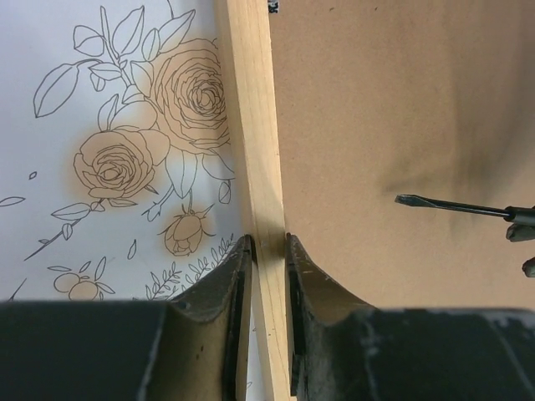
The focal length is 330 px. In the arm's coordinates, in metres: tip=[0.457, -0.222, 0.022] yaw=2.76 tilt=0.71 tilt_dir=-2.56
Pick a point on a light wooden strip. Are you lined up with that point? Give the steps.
Light wooden strip: pixel (244, 41)
Where the gripper would land, going straight down: (268, 244)
Offset right in the image ≈ -0.010 m
Offset up in the image ≈ 0.083 m
Image right, in the arm's axes = (cos(yaw), sin(yaw)) = (cos(2.76), sin(2.76)) = (-0.928, 0.372)
Image up, in the arm's axes = (-sin(yaw), cos(yaw)) = (-0.372, -0.928)
Move = offset right × image right + offset up × image up = -0.010 × (-0.928, 0.372) + 0.083 × (-0.372, -0.928) = (-0.022, -0.081) m
Target = tip + move = (0.457, -0.222) + (-0.022, -0.081) = (0.435, -0.303) m
Distance to move = √((-0.022)² + (-0.081)²) = 0.084 m
Lined up (within 0.02 m)? 0.084 ≥ 0.02, so no
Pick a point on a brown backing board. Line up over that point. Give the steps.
Brown backing board: pixel (405, 96)
Where the gripper would land, going straight down: (268, 244)
Offset right in the image ≈ 0.084 m
Offset up in the image ≈ 0.065 m
Image right, in the arm's axes = (cos(yaw), sin(yaw)) = (cos(2.76), sin(2.76)) = (-0.928, 0.372)
Image up, in the arm's axes = (-sin(yaw), cos(yaw)) = (-0.372, -0.928)
Move = offset right × image right + offset up × image up = 0.084 × (-0.928, 0.372) + 0.065 × (-0.372, -0.928) = (-0.102, -0.029) m
Target = tip + move = (0.457, -0.222) + (-0.102, -0.029) = (0.355, -0.251) m
Distance to move = √((-0.102)² + (-0.029)²) = 0.106 m
Lined up to begin with (within 0.02 m)? 0.106 ≥ 0.02, so no
